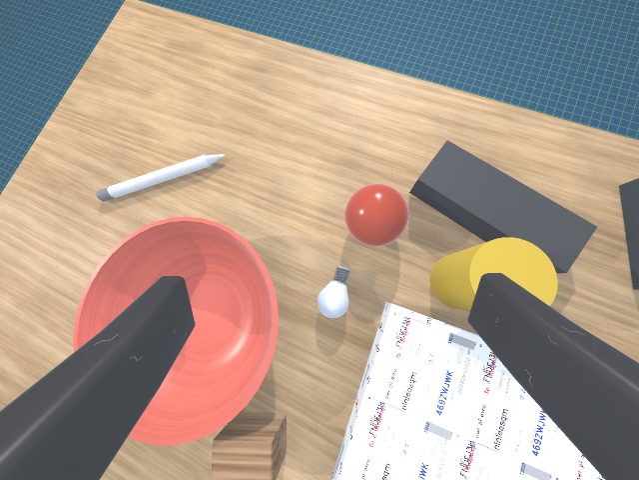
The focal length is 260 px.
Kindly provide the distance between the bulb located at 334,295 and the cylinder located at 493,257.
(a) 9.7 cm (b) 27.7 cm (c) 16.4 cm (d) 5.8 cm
(a)

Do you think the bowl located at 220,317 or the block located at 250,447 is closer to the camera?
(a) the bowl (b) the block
(b)

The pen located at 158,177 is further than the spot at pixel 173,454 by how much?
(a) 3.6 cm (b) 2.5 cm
(a)

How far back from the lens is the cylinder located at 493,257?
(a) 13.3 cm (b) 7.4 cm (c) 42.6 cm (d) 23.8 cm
(a)

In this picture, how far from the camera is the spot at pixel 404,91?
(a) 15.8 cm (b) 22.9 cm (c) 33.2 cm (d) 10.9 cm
(b)

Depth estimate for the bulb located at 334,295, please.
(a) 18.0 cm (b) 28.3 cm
(a)

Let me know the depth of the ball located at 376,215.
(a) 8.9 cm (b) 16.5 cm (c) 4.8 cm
(b)

